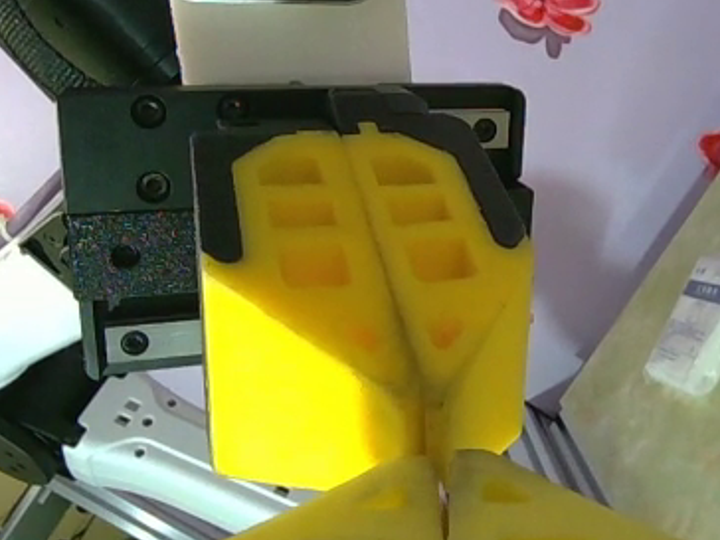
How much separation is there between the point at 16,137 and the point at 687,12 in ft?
2.175

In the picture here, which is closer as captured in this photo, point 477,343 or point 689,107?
point 477,343

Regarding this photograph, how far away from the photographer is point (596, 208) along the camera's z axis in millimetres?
758

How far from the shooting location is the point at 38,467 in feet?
1.560

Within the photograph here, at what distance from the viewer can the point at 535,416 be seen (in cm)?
77.9

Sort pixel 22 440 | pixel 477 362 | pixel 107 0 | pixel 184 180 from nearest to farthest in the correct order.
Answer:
pixel 477 362 → pixel 184 180 → pixel 107 0 → pixel 22 440

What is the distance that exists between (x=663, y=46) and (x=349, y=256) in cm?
71.1

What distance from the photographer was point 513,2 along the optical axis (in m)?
0.717

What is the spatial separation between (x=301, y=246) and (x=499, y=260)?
2.9 cm

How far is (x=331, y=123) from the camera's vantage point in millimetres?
153

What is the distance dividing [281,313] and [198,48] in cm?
7.1

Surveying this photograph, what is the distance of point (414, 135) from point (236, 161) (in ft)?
0.106

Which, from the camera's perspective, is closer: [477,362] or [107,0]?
[477,362]

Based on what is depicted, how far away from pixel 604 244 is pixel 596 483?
26.1cm

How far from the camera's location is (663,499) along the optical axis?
19.60 inches

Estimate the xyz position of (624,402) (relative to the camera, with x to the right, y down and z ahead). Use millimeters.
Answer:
(212, 106, 614)

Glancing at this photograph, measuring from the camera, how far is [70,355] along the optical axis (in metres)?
0.485

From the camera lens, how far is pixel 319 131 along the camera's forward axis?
0.138m

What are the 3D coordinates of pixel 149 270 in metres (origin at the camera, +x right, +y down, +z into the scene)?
(-0.043, 0.000, 0.165)

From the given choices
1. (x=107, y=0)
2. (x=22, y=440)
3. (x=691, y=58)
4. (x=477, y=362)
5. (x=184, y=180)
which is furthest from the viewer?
(x=691, y=58)

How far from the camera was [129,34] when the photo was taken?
0.214 meters

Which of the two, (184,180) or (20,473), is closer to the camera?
(184,180)

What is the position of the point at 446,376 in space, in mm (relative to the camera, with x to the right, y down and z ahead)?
(11, 13, 98)
